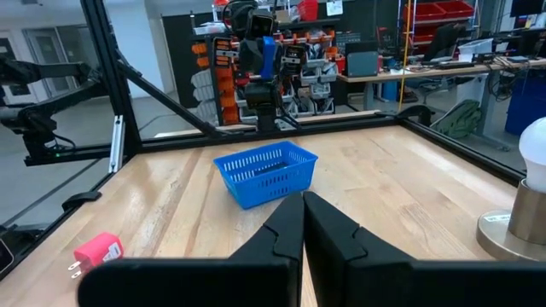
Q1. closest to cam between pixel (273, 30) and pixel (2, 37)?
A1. pixel (273, 30)

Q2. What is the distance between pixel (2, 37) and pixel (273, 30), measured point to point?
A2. 5.239m

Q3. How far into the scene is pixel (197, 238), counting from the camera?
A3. 0.382m

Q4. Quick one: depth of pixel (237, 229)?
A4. 0.392m

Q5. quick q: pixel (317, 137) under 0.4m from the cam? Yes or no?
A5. no

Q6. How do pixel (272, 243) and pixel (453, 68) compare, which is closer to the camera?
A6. pixel (272, 243)

